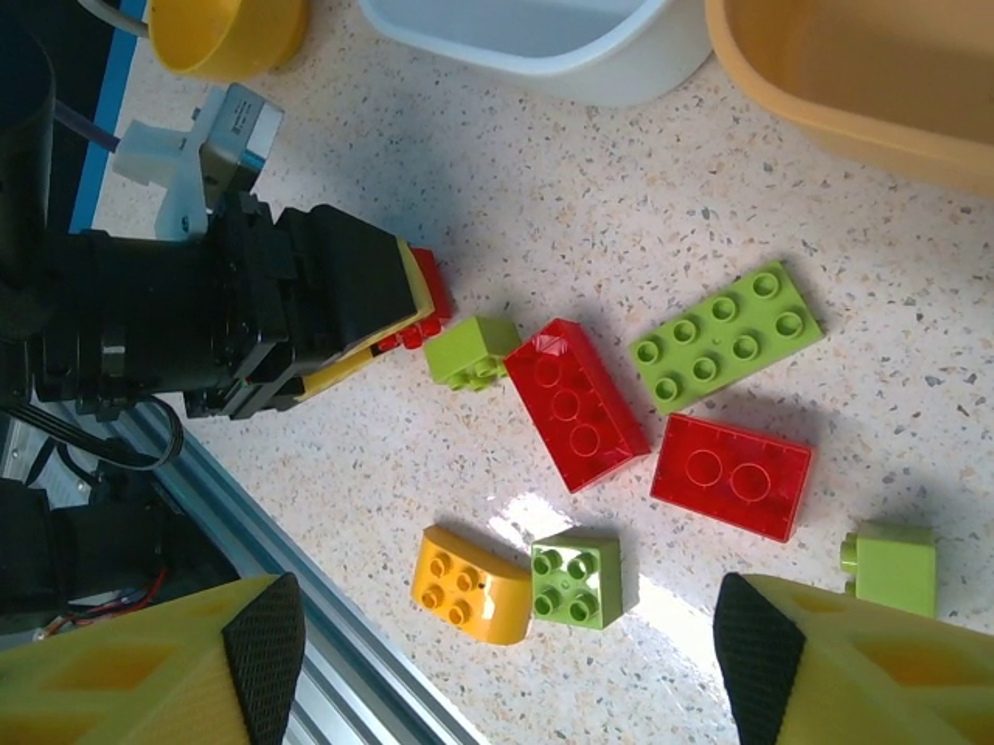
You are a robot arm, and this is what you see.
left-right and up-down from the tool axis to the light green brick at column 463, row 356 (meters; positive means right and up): (-0.02, -0.03)
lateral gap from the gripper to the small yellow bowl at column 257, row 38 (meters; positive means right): -0.14
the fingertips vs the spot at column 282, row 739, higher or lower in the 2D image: higher
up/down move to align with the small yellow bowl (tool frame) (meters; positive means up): +0.09
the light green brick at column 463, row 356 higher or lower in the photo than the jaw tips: higher
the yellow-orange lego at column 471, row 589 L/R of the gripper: left
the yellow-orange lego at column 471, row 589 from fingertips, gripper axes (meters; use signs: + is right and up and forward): (-0.01, -0.13, +0.13)
